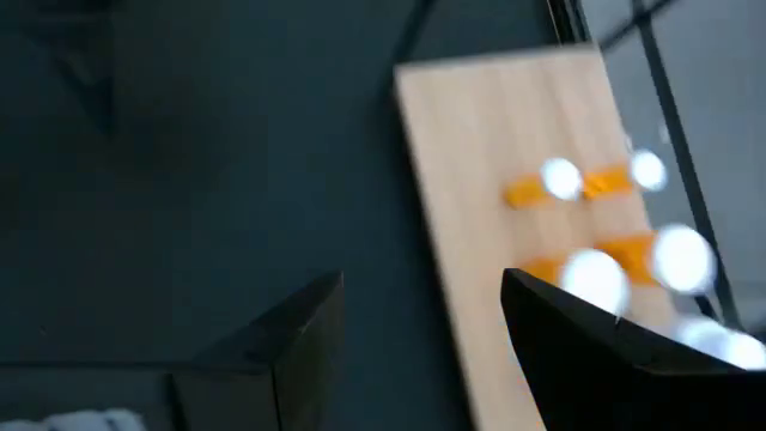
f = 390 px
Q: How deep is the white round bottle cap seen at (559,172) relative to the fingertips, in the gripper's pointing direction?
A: approx. 15.4 centimeters
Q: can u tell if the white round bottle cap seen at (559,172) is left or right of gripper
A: right
